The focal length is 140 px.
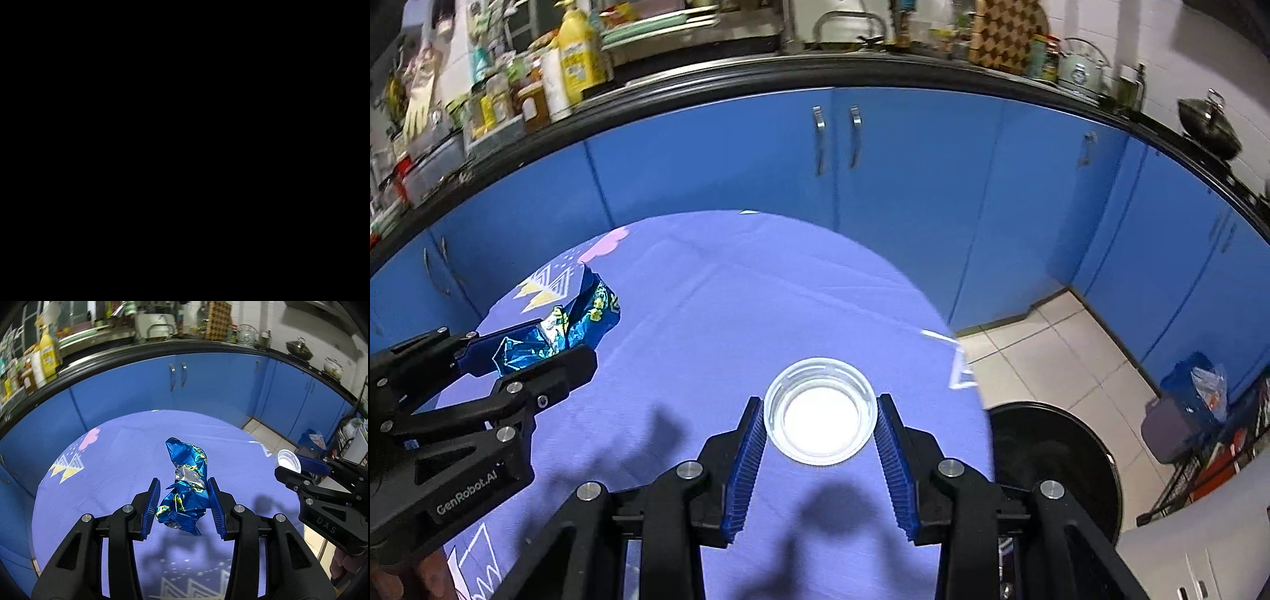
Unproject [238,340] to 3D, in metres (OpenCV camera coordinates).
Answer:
(0.579, -1.126, 1.079)

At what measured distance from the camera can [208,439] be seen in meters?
0.32

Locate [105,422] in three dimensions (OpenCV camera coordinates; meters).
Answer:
(-0.229, -0.077, 0.370)

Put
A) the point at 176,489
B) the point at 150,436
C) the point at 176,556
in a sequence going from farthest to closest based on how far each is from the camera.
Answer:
the point at 150,436 → the point at 176,556 → the point at 176,489

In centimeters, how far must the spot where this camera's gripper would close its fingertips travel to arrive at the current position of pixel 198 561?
12.5

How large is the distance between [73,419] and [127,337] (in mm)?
709

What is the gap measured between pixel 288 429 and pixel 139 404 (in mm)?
1397

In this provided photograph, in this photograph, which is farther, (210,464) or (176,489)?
(210,464)

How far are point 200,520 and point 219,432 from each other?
8.65 inches

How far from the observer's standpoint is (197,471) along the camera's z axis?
112mm

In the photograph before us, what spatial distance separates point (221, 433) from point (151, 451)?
0.17 m

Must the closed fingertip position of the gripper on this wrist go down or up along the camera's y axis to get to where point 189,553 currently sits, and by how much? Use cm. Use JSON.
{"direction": "down", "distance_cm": 11.1}

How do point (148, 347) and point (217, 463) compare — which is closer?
point (217, 463)

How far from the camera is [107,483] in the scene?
0.23 m

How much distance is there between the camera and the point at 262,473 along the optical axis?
0.26 meters

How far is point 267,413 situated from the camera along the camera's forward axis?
1.27 metres

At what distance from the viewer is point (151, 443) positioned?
1.025ft

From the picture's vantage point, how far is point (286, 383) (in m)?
0.94

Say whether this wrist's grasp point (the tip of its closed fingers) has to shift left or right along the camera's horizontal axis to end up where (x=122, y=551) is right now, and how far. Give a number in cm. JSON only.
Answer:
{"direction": "left", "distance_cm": 2.5}

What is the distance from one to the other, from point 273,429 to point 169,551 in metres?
1.55

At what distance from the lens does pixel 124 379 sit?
14.45 inches

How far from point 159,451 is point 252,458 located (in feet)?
0.66

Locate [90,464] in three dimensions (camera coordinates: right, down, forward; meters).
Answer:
(-0.205, 0.033, 0.265)

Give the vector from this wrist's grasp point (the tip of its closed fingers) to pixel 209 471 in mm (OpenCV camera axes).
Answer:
(50, 8, 131)

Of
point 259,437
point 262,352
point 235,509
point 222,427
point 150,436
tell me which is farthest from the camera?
point 259,437

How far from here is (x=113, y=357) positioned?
12.25 inches

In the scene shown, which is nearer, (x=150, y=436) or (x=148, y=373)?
(x=150, y=436)
